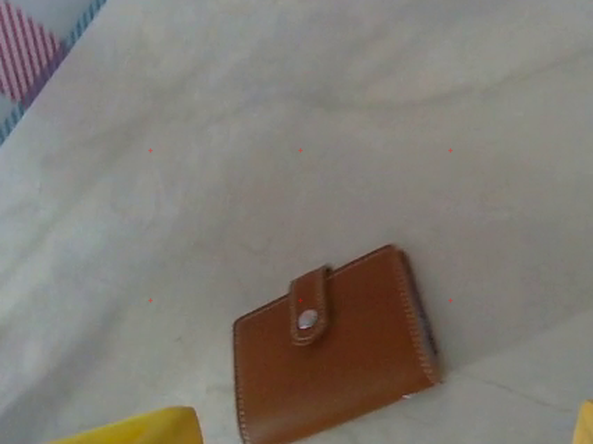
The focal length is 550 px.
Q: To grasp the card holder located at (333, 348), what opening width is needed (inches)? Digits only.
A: 4.2
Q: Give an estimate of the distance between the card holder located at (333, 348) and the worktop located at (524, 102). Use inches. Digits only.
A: 6.4
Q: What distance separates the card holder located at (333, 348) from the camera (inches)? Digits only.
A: 10.4
